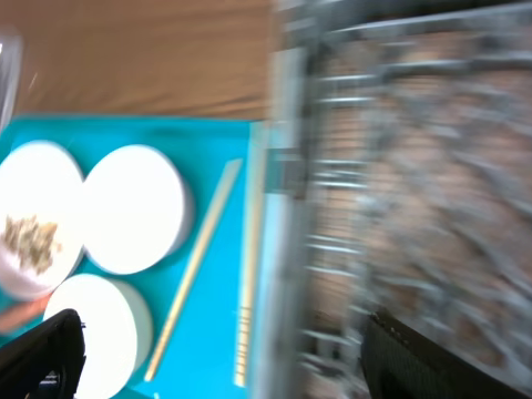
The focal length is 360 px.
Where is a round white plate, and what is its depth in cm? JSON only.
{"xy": [37, 182], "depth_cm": 45.7}
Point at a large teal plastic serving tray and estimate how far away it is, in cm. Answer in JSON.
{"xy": [201, 143], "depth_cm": 36.8}
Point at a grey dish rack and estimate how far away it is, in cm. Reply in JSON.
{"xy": [422, 216], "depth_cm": 27.5}
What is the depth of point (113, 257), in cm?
35.1
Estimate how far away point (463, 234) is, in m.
0.262
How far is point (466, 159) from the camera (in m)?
0.266
